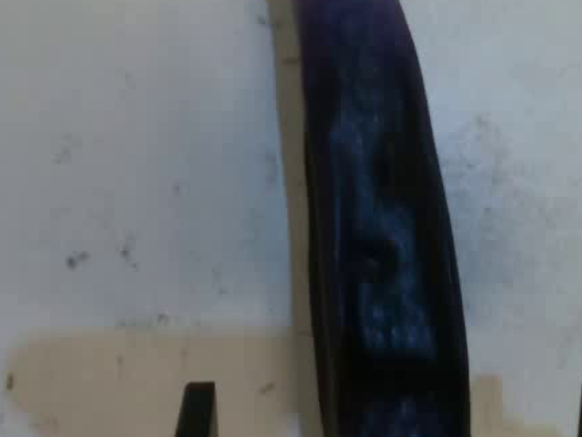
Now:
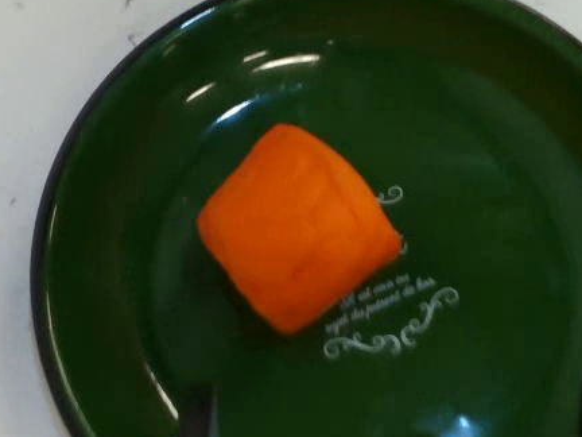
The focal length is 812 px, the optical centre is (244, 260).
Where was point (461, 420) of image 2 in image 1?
out of view
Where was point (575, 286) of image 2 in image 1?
out of view
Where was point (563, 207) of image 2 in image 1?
out of view
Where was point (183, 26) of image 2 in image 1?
out of view
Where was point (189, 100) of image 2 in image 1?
out of view
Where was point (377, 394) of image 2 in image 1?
out of view
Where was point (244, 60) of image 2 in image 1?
out of view
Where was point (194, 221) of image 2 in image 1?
out of view
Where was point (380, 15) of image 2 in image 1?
out of view
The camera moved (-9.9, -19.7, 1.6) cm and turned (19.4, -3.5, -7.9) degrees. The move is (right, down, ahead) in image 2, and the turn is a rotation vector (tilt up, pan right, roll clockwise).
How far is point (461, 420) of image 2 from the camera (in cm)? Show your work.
Same point in image 1: out of view, so can't triangulate
Depth by eye ≈ 28.1 cm
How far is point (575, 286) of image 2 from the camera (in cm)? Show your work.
Same point in image 1: out of view, so can't triangulate
Depth by eye ≈ 29.1 cm
